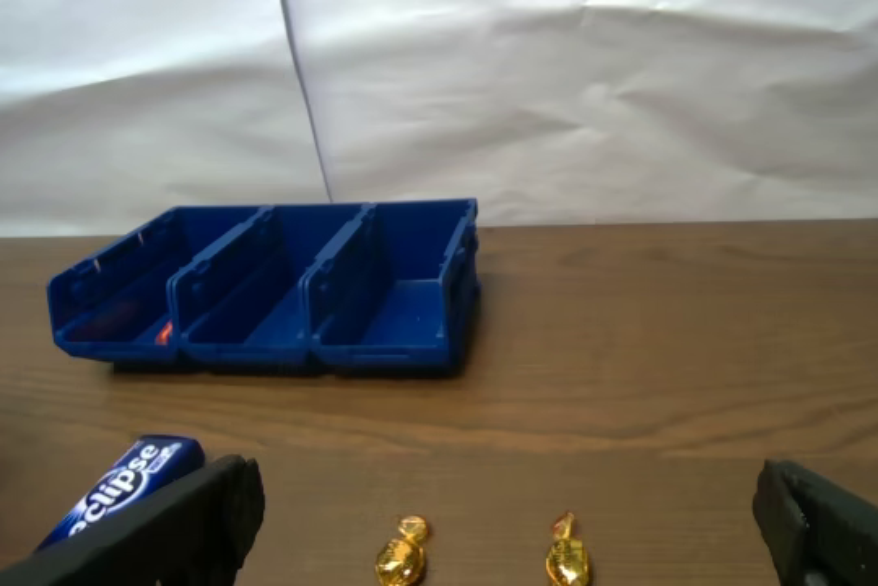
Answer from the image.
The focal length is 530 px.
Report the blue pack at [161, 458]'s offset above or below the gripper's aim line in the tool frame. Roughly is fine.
down 15 cm
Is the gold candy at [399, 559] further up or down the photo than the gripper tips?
down
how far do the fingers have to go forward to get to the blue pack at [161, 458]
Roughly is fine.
14 cm
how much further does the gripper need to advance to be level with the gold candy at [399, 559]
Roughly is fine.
9 cm
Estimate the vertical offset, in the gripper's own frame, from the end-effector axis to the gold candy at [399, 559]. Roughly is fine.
down 16 cm
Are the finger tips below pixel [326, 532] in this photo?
no
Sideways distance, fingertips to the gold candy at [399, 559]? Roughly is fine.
left 6 cm
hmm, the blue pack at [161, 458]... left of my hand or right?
left
